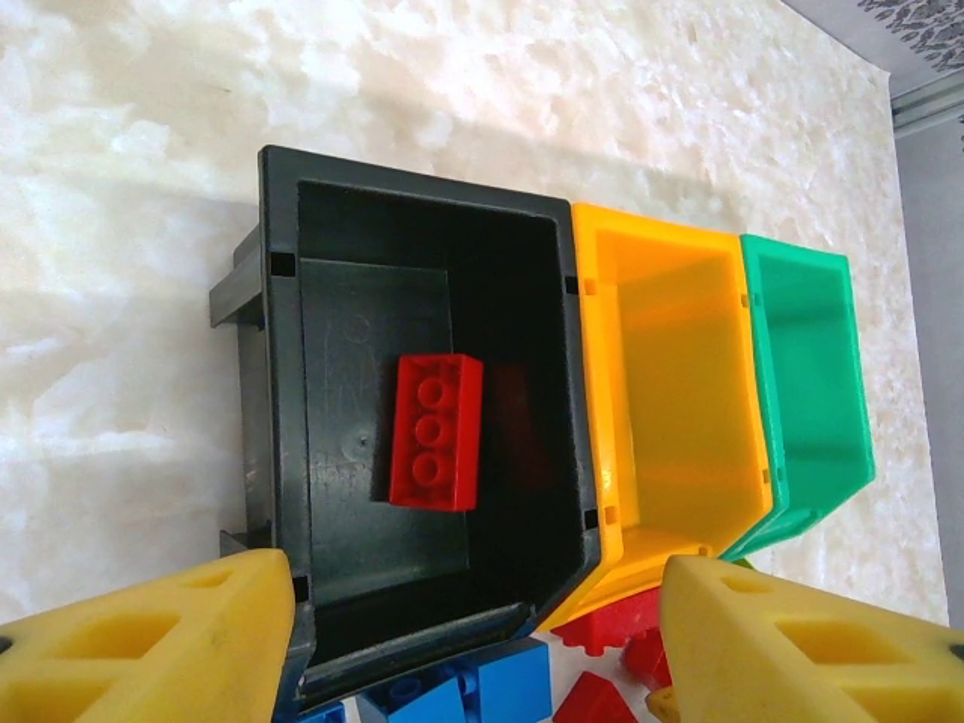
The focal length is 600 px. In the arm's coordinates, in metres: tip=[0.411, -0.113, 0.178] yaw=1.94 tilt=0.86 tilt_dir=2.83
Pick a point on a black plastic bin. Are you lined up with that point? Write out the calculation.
Black plastic bin: at (369, 264)
Where the gripper would land if lowered vertically: (294, 536)
Error right in the picture ≈ 0.053 m
Error up in the picture ≈ 0.108 m
Picture right, in the arm's axes = (cos(yaw), sin(yaw)) = (cos(1.94), sin(1.94)) = (-0.361, 0.933)
Picture up, in the arm's axes = (-sin(yaw), cos(yaw)) = (-0.933, -0.361)
Move = error right · picture right + error up · picture up = 0.053 · (-0.361, 0.933) + 0.108 · (-0.933, -0.361) = (-0.120, 0.010) m
New position = tip + move = (0.411, -0.113) + (-0.120, 0.010) = (0.291, -0.103) m
Length of the move = √((-0.120)² + 0.010²) = 0.120 m
Lined up (within 0.02 m)? 0.120 ≥ 0.02, so no
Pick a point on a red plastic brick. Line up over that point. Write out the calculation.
Red plastic brick: at (440, 384)
Where the gripper would land if lowered vertically: (294, 536)
Error right in the picture ≈ 0.075 m
Error up in the picture ≈ 0.053 m
Picture right, in the arm's axes = (cos(yaw), sin(yaw)) = (cos(1.94), sin(1.94)) = (-0.361, 0.933)
Picture up, in the arm's axes = (-sin(yaw), cos(yaw)) = (-0.933, -0.361)
Move = error right · picture right + error up · picture up = 0.075 · (-0.361, 0.933) + 0.053 · (-0.933, -0.361) = (-0.077, 0.051) m
New position = tip + move = (0.411, -0.113) + (-0.077, 0.051) = (0.334, -0.062) m
Length of the move = √((-0.077)² + 0.051²) = 0.092 m
Lined up before the move (within 0.02 m)? 0.092 ≥ 0.02, so no
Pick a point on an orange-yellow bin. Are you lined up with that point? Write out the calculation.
Orange-yellow bin: at (668, 338)
Where the gripper would land if lowered vertically: (294, 536)
Error right in the picture ≈ 0.219 m
Error up in the picture ≈ 0.091 m
Picture right, in the arm's axes = (cos(yaw), sin(yaw)) = (cos(1.94), sin(1.94)) = (-0.361, 0.933)
Picture up, in the arm's axes = (-sin(yaw), cos(yaw)) = (-0.933, -0.361)
Move = error right · picture right + error up · picture up = 0.219 · (-0.361, 0.933) + 0.091 · (-0.933, -0.361) = (-0.164, 0.171) m
New position = tip + move = (0.411, -0.113) + (-0.164, 0.171) = (0.247, 0.058) m
Length of the move = √((-0.164)² + 0.171²) = 0.237 m
Lined up (within 0.02 m)? 0.237 ≥ 0.02, so no
